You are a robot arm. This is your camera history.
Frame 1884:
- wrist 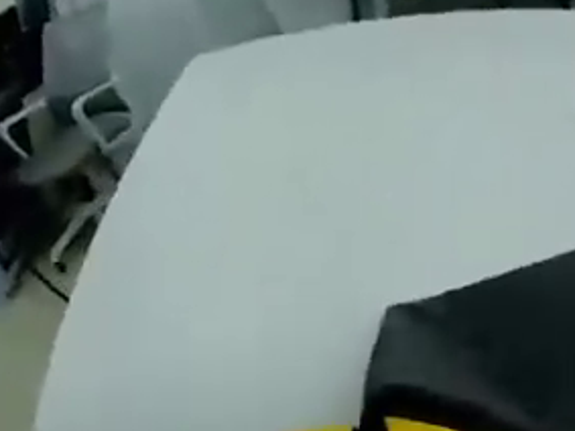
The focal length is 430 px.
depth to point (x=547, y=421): 5.3 inches.
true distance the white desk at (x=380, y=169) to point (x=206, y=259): 5.9 inches.
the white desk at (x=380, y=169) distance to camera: 12.9 inches.
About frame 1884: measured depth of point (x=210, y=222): 12.7 inches.
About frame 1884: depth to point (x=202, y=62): 31.7 inches.
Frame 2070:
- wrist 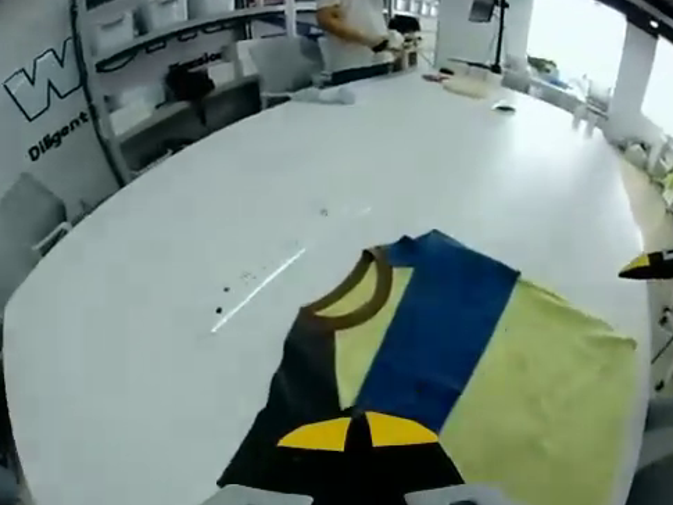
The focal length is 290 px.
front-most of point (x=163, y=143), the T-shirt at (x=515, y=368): The T-shirt at (x=515, y=368).
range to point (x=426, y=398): 10.0 inches.
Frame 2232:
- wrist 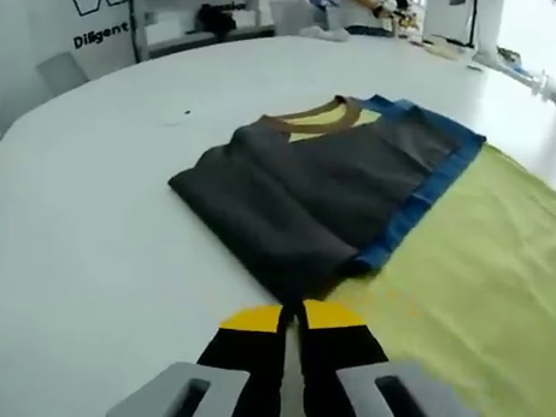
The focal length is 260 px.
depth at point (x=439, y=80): 19.6 inches.
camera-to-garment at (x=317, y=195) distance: 7.3 inches.
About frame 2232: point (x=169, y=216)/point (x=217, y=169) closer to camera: Point (x=169, y=216).
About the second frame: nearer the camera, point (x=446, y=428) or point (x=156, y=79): Point (x=446, y=428).
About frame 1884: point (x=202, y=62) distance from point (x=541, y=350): 31.1 inches.
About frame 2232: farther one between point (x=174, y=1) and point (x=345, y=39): Point (x=174, y=1).
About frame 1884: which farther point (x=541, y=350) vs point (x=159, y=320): Point (x=159, y=320).
